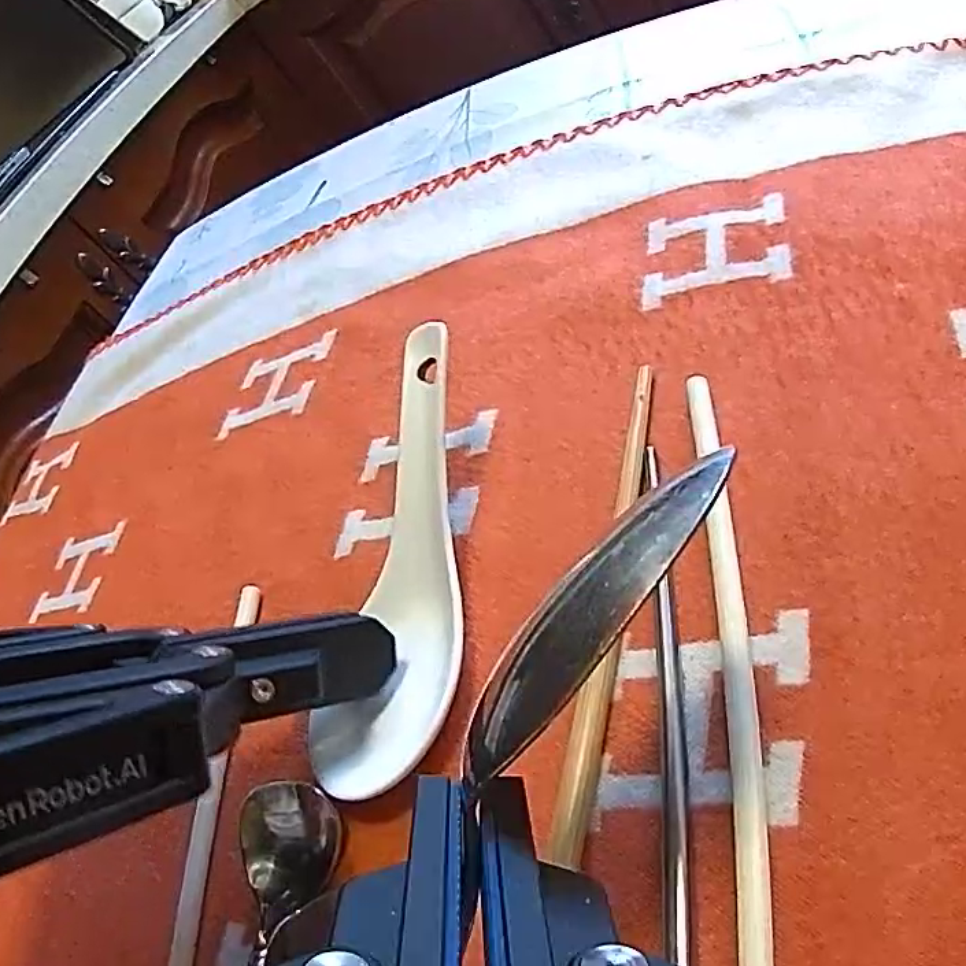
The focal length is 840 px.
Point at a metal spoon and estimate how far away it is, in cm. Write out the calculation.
Position in the image: (596, 606)
Edge pixels: (556, 585), (620, 636)
Size in the image = √((620 - 556)² + (636 - 585)²) = 82 px
Physical size ≈ 1.2 cm
Distance = focal length × physical size / size in the image = 840 × 1.2 / 82 = 12.3 cm
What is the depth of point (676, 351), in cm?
21.3
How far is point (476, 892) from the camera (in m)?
0.108
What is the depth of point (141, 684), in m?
0.134
